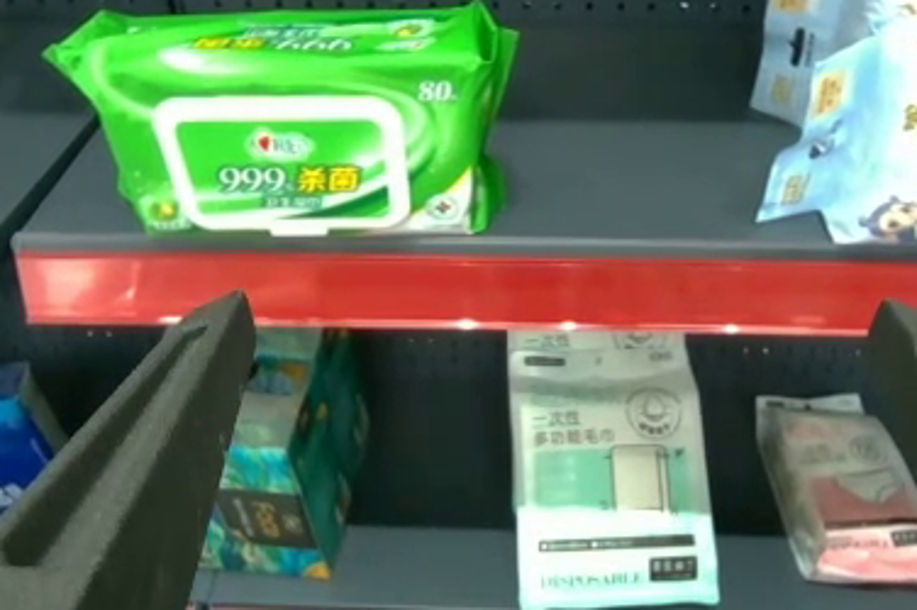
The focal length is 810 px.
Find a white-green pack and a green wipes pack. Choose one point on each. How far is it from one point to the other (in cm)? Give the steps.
White-green pack: at (613, 508), depth ≈ 69.4 cm
Green wipes pack: at (298, 118), depth ≈ 36.4 cm
Offset in the image plane ≈ 30.2 cm
Depth offset = 69.4 - 36.4 = 33.0 cm
Total distance = sqrt(offset in the image plane^2 + depth offset^2) = sqrt(30.2^2 + 33.0^2) = 44.7 cm
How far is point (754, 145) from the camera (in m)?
0.502
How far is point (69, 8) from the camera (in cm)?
62.2
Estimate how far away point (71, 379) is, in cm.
80.0
